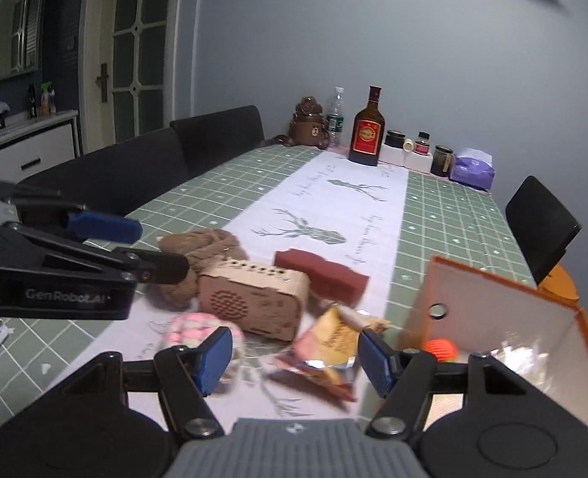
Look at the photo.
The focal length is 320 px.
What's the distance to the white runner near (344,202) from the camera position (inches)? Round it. 27 in
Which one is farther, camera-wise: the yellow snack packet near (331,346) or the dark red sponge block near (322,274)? the dark red sponge block
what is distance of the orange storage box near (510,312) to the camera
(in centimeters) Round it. 30 cm
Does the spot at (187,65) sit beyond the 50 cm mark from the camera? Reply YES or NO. YES
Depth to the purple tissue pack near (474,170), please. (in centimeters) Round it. 93 cm
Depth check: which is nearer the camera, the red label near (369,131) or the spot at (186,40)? the red label near (369,131)
